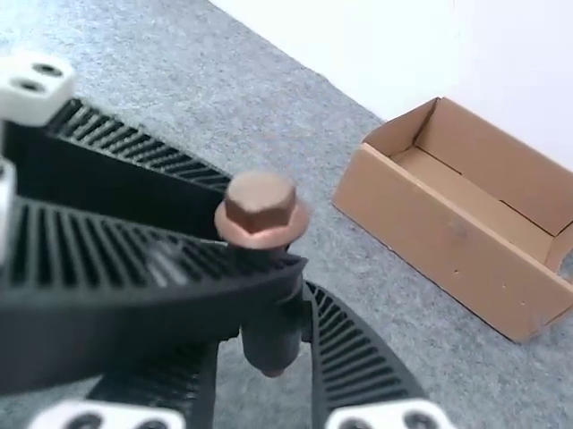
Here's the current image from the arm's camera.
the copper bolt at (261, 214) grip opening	0.020 m
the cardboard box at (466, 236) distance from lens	0.298 m
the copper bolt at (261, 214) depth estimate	0.082 m
